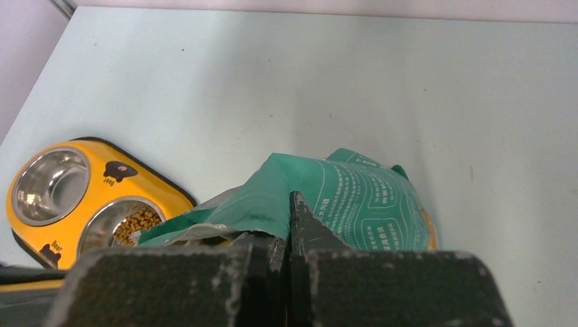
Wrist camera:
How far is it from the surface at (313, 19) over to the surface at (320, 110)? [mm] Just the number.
217
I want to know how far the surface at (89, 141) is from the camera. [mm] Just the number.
522
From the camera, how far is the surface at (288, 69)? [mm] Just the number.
561
